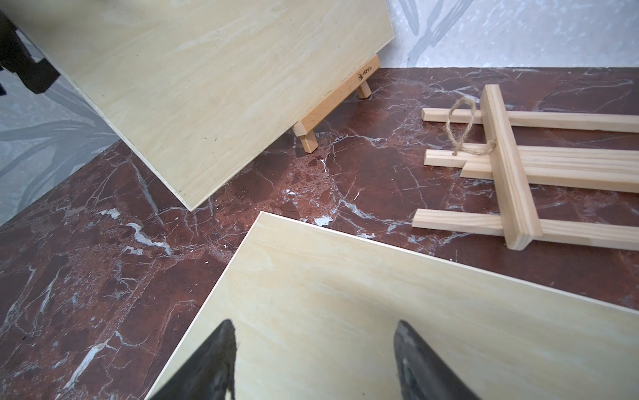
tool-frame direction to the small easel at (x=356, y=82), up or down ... up
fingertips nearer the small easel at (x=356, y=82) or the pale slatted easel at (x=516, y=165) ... pale slatted easel
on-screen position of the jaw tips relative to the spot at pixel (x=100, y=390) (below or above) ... above
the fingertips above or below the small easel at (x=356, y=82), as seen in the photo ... below
